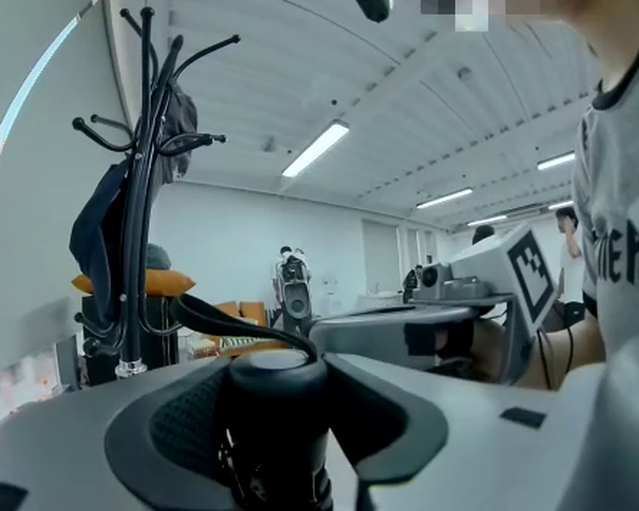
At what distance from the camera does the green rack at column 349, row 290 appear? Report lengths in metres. I don't see the green rack anywhere in the frame.
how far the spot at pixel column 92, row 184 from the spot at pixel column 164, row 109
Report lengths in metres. The segment joining the spot at pixel column 92, row 184 and the spot at pixel column 164, row 109 has a length of 1.38 m.
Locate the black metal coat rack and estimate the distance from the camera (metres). column 148, row 180, 0.30 m
